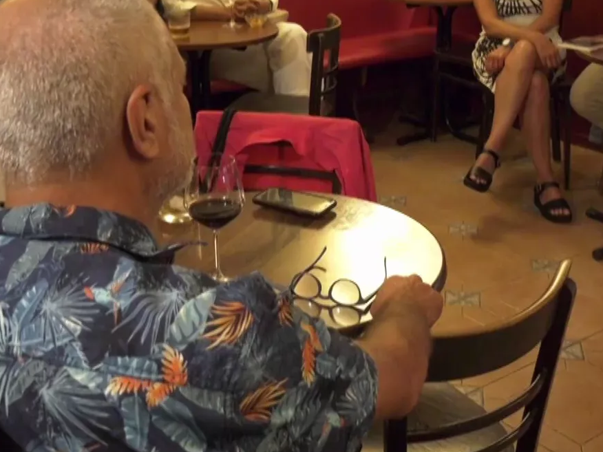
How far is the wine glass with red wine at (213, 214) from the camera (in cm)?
178.6
